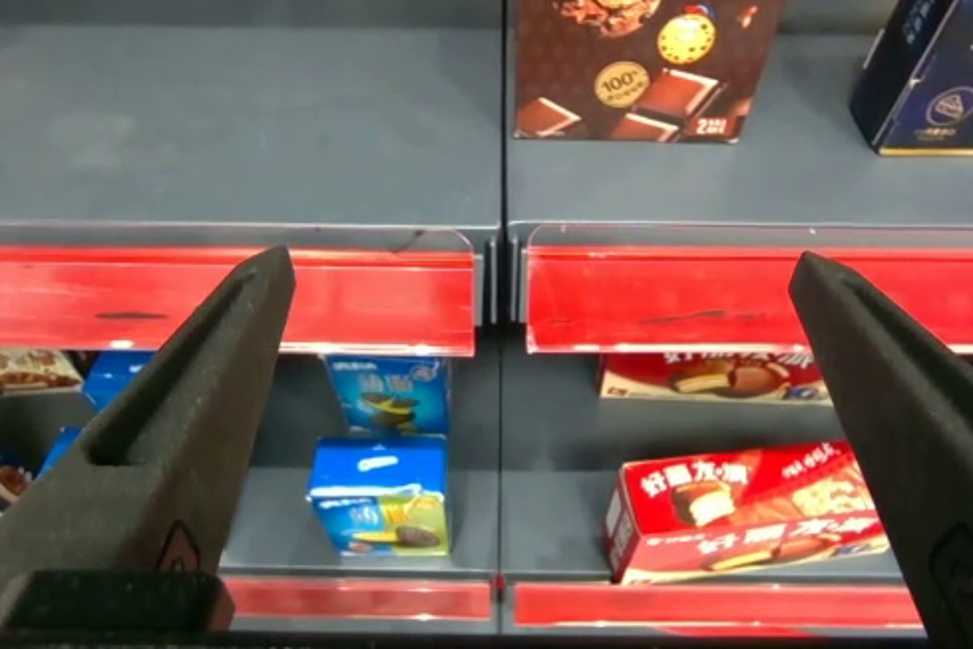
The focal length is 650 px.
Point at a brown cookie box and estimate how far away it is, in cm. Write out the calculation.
Pixel: (651, 32)
Edge pixels: (510, 37), (773, 37)
Span in pixels = 773 - 510 = 263 px
True span ≈ 9.4 cm
Distance = focal length · true span / span in pixels = 650 · 9.4 / 263 = 23.2 cm
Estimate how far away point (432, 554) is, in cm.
57.6
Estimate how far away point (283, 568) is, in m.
0.566
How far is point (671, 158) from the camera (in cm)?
26.4
